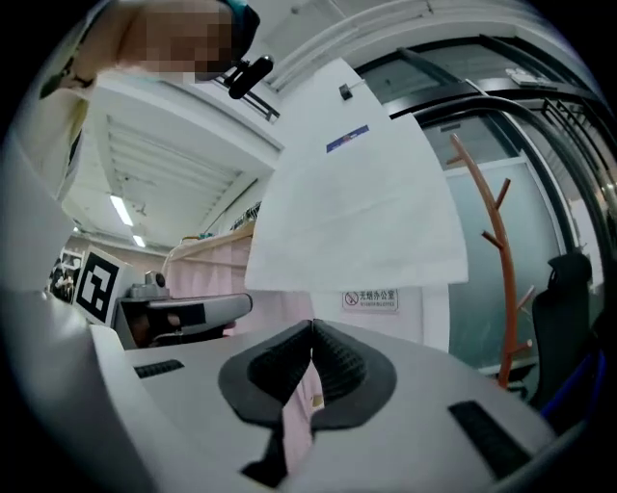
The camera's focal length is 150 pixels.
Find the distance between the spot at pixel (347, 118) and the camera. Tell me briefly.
82.1 cm.
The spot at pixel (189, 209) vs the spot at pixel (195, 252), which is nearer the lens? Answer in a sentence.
I'd say the spot at pixel (195, 252).
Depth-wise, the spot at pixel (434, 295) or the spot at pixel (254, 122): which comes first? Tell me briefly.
Going with the spot at pixel (434, 295).
